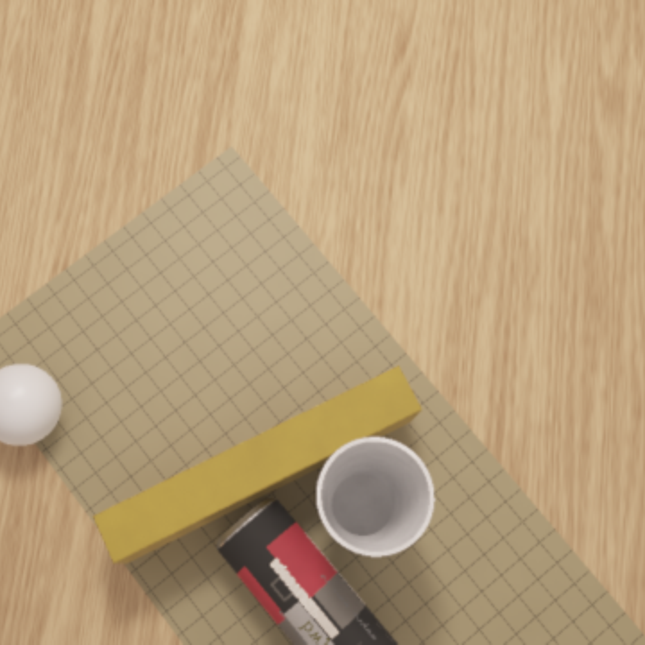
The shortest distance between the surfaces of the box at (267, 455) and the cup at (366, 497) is 0.5 centimetres.
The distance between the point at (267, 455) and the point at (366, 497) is 9.2 centimetres.
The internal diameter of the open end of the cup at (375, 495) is 6.6 centimetres.
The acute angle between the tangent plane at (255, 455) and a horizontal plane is 0°.
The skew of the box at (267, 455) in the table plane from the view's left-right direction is 27°.
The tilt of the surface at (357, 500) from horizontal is 0°.
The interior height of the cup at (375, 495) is 10.2 centimetres.
